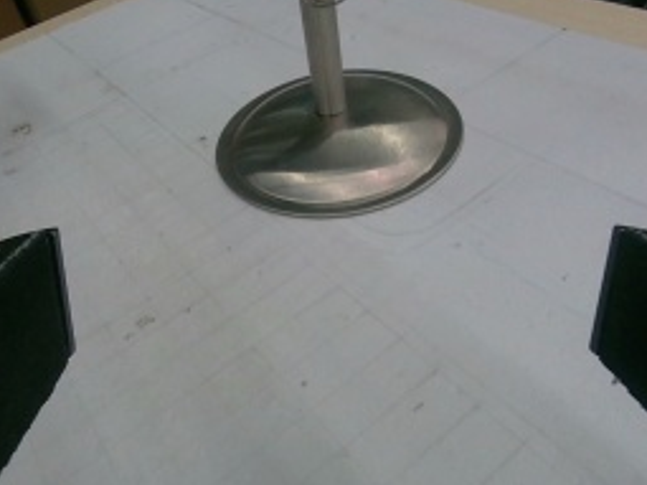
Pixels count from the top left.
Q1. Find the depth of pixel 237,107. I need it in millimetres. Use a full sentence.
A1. In this image, the depth of pixel 237,107 is roughly 371 millimetres.

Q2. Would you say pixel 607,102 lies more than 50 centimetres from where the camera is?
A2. Nope

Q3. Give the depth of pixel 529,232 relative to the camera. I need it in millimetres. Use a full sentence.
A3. From the lens, pixel 529,232 is about 264 millimetres away.

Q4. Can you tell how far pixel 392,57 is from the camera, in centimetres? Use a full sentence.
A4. In camera coordinates, pixel 392,57 has a depth of 39.6 centimetres.

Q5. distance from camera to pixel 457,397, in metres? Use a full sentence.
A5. Looking through the camera, pixel 457,397 is about 0.210 metres away.

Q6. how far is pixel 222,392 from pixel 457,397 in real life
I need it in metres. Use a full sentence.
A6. From pixel 457,397 to pixel 222,392 it is 0.090 metres.

